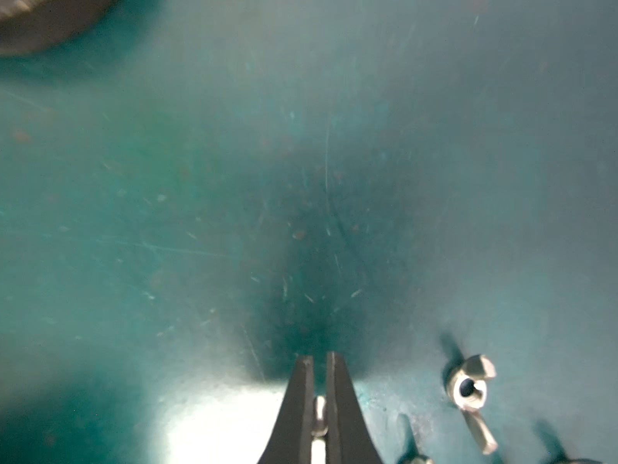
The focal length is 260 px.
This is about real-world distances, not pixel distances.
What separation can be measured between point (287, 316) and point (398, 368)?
0.182 feet

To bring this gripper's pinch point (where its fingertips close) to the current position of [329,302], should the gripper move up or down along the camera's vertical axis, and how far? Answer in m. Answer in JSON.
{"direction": "up", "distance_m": 0.020}

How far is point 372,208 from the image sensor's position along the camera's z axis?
12.5 centimetres

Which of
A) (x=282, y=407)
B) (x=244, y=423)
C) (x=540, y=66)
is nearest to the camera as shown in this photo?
(x=282, y=407)

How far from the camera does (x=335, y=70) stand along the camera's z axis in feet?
0.422

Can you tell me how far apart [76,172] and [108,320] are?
0.067 m

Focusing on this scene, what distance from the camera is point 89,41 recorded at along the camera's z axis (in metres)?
0.121

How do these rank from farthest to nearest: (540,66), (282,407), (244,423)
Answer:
(540,66)
(244,423)
(282,407)

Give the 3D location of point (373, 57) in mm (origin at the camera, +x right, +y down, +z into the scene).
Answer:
(32, -81, 130)

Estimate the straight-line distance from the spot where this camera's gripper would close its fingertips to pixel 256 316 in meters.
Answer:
0.034

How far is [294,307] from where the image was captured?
0.120 metres

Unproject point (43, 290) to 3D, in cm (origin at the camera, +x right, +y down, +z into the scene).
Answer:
(-12.3, 2.5, 11.5)

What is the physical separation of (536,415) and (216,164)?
0.604ft

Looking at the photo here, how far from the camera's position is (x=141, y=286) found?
11.7cm

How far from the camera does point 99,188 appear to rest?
12.0 centimetres

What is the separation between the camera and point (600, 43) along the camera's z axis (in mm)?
139

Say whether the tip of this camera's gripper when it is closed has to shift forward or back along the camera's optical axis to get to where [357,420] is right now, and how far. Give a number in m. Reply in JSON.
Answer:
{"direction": "back", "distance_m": 0.026}

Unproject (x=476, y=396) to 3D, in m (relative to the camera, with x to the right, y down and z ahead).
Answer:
(0.075, 0.069, 0.120)

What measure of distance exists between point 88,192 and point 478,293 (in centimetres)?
19.0

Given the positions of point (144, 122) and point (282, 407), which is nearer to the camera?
point (282, 407)

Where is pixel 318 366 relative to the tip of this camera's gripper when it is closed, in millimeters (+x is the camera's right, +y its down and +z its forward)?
(7, 7, 23)

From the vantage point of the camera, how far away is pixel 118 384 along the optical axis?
0.113 m

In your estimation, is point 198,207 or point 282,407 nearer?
point 282,407

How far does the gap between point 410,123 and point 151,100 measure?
12.6cm

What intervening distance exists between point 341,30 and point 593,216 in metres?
0.151

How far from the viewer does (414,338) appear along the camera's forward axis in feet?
0.400

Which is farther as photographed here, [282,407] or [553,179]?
[553,179]
